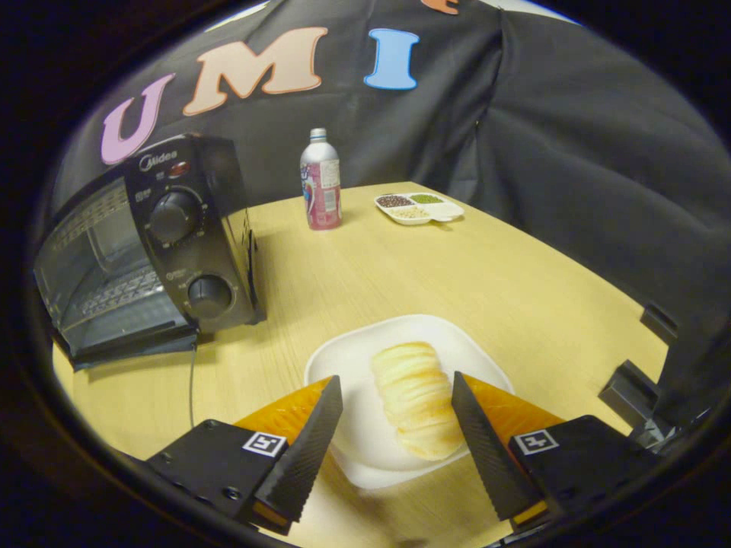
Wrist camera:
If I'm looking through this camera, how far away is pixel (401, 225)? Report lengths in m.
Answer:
about 0.435 m
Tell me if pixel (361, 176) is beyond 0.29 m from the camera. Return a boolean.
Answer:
true
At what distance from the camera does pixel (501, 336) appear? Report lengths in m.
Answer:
about 0.215 m
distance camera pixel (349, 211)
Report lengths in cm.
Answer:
about 50.8 cm
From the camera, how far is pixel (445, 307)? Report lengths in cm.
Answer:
about 25.5 cm
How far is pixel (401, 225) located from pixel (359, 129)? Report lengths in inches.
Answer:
about 15.5 in
